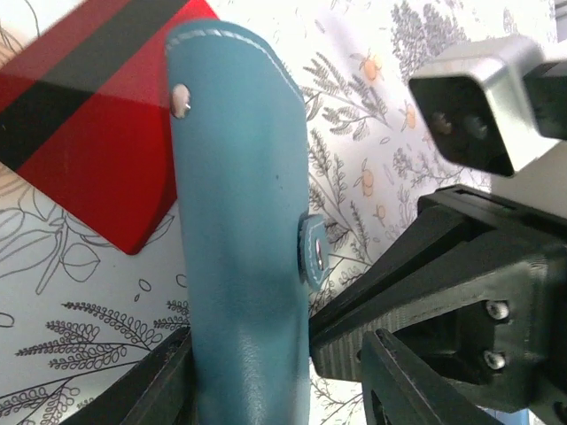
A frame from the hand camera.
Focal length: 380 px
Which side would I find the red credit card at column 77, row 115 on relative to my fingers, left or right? Going by the photo, left.
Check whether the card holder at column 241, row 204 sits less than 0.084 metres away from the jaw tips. yes
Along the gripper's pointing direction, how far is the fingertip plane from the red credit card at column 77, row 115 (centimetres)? Close to 3.0 centimetres.
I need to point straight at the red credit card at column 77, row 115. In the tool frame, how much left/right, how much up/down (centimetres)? It's 5.5 centimetres to the left and 5.2 centimetres up.
